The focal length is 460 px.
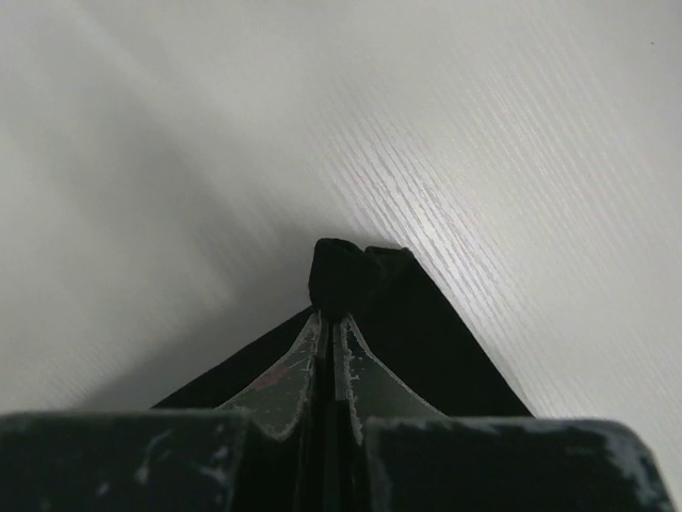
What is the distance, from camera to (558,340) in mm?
228

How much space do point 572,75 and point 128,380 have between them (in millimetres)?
245

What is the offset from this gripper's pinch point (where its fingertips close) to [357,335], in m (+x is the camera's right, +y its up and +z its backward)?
(0.007, 0.001, 0.028)

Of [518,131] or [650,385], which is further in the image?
[650,385]

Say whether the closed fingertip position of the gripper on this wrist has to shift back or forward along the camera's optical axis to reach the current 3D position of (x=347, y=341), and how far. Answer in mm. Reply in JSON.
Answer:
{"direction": "back", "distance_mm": 35}

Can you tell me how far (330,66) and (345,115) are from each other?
0.070 feet

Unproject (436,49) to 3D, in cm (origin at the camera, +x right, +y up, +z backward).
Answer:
(4.2, 9.0, -20.0)

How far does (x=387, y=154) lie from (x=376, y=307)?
2.72 inches

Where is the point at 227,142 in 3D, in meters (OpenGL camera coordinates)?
(-0.048, 0.048, -0.197)

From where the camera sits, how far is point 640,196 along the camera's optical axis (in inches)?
8.70

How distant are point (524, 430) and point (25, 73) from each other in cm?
22.4

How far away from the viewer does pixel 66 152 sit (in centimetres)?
19.1

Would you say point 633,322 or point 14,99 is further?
point 633,322

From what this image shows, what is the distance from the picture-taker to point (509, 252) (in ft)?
0.715

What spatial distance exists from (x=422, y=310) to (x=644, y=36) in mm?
163

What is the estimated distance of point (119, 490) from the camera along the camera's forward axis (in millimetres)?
31

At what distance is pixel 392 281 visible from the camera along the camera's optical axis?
210mm

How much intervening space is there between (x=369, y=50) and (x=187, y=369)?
16.2 centimetres

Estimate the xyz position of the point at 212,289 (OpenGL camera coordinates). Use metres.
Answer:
(-0.057, -0.015, -0.205)

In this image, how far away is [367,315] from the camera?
0.690 ft

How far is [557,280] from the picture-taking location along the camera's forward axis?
0.731 feet

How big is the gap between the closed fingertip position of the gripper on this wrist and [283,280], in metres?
0.064

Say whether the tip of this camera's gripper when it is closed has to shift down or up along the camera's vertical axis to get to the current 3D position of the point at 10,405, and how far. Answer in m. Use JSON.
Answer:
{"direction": "down", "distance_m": 0.045}

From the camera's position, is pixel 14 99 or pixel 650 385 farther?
pixel 650 385

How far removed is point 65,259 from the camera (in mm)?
197
